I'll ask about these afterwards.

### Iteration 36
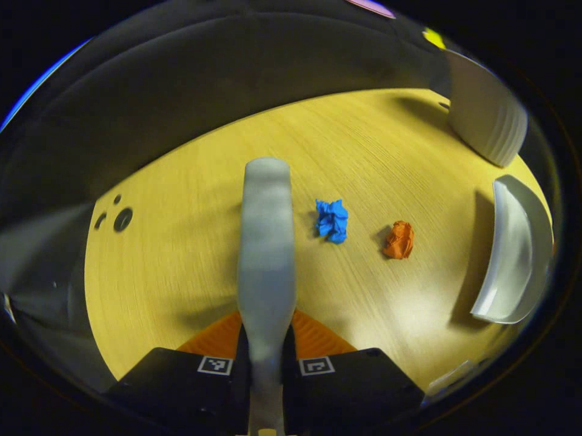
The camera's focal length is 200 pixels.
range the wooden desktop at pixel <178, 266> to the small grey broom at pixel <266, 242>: 157 millimetres
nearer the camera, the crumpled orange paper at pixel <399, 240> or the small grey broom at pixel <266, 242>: the small grey broom

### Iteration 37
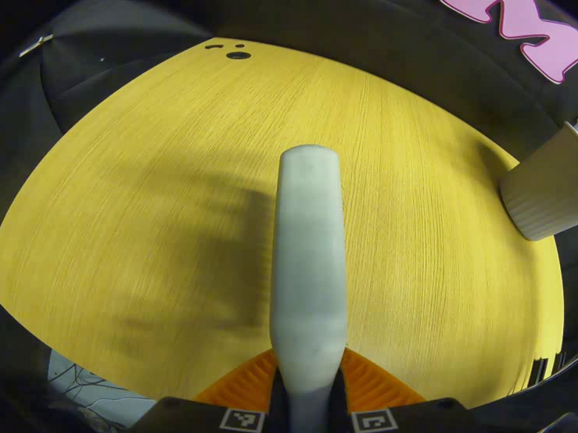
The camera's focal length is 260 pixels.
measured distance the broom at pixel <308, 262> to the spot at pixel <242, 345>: 129 millimetres

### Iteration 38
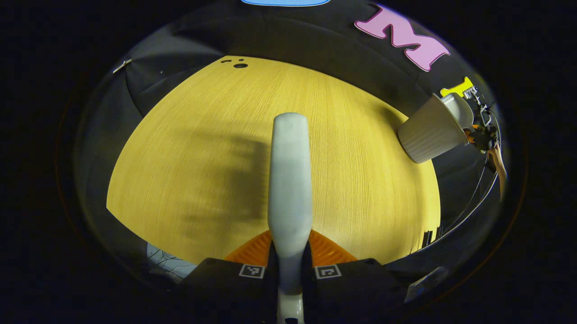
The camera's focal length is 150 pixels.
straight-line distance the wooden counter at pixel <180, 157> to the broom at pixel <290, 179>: 220 millimetres
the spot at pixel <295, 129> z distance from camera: 137 millimetres
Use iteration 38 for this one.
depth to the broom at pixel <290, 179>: 115 millimetres
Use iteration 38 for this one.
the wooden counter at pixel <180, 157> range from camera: 207 millimetres
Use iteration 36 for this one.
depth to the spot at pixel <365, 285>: 173 millimetres
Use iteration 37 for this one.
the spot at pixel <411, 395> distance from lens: 72 millimetres
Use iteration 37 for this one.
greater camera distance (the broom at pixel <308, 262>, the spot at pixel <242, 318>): the spot at pixel <242, 318>
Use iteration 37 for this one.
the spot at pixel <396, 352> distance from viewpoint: 202 millimetres
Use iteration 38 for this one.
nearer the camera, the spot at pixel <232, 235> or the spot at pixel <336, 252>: the spot at pixel <336, 252>
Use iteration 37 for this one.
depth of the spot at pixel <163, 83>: 335 millimetres
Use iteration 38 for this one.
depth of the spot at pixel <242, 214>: 198 millimetres
